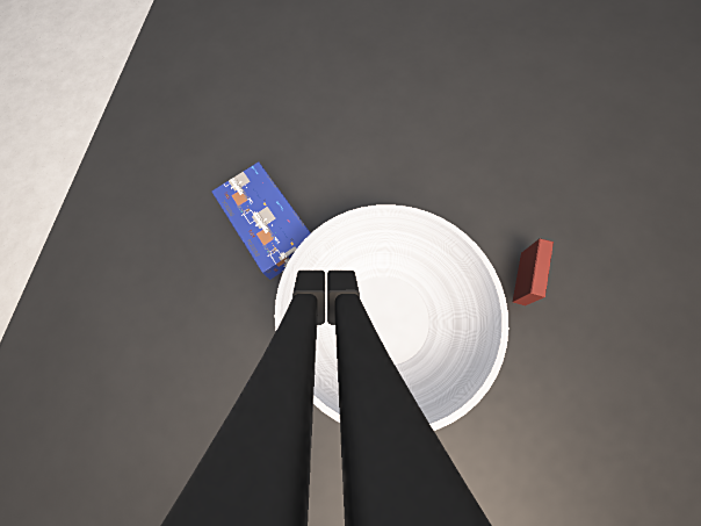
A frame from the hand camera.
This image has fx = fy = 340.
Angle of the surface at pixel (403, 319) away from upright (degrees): 90°
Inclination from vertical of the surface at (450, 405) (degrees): 18°
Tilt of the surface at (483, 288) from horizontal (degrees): 68°
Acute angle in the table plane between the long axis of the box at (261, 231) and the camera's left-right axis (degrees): 55°
